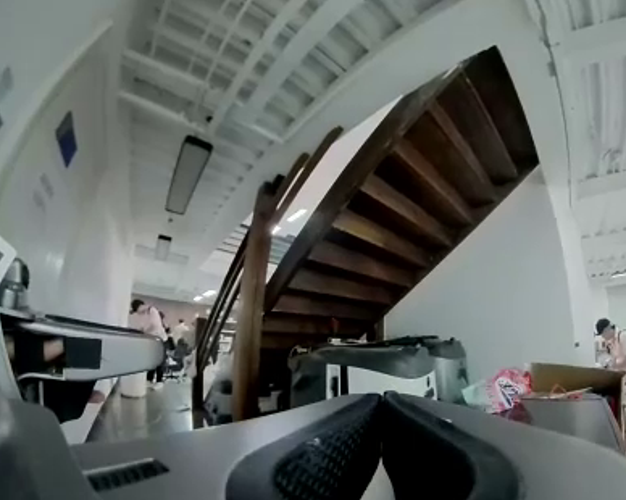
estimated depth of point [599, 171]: 4.5 ft
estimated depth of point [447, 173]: 5.2 ft
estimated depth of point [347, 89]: 4.2 ft
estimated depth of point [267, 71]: 4.0 ft
